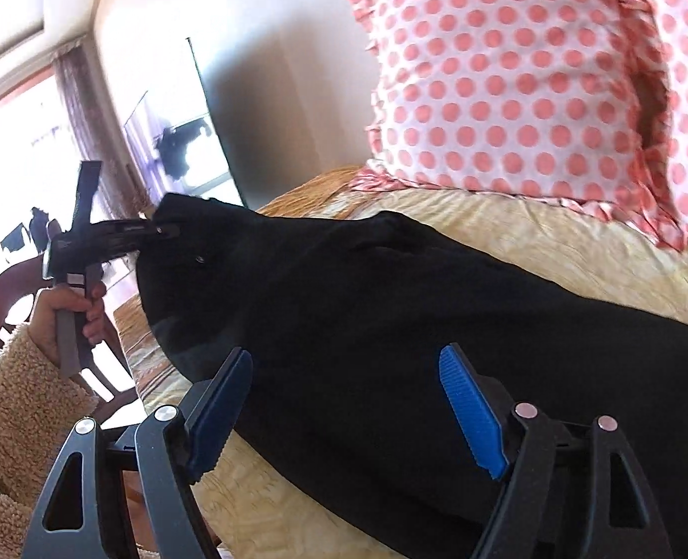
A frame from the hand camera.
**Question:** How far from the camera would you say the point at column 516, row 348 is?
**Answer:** About 0.17m.

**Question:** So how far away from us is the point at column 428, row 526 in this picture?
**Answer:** 0.11m or so.

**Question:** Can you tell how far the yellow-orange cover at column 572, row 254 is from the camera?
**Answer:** Around 0.25m.

